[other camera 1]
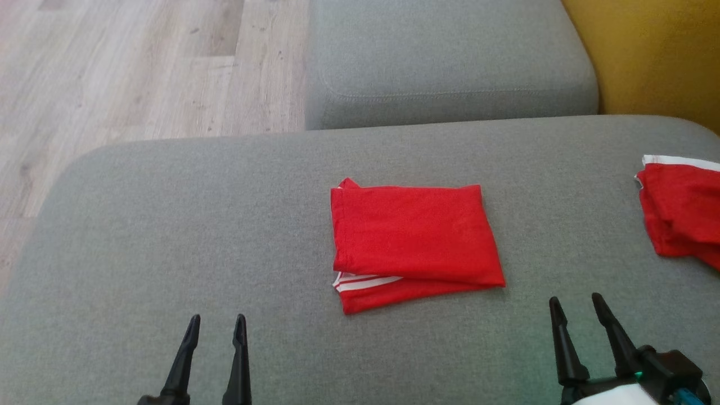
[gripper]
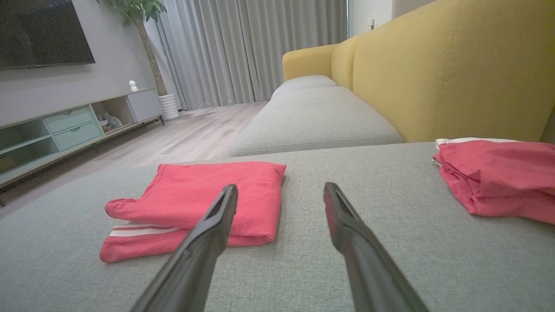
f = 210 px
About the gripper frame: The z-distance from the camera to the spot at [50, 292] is 0.7 ft.
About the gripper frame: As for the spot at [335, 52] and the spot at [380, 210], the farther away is the spot at [335, 52].
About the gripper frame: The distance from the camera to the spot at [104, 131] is 7.2 ft.
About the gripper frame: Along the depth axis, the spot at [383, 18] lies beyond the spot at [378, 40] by 2.4 ft.
